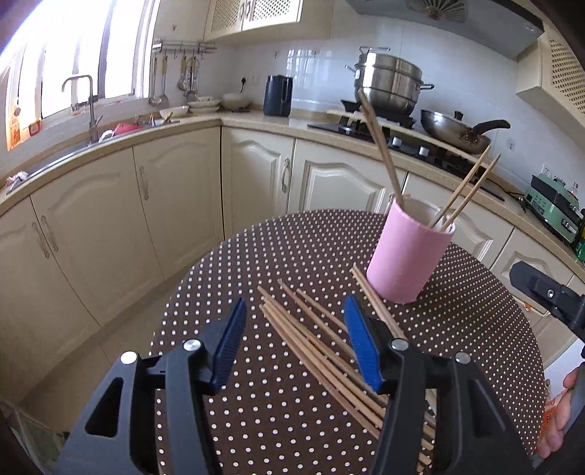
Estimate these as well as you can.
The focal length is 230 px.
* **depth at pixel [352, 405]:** 6.1 inches.
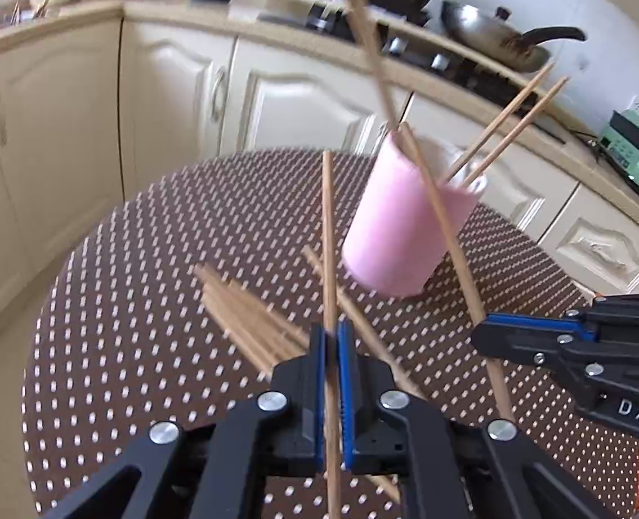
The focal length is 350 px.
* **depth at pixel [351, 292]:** 10.6 inches.
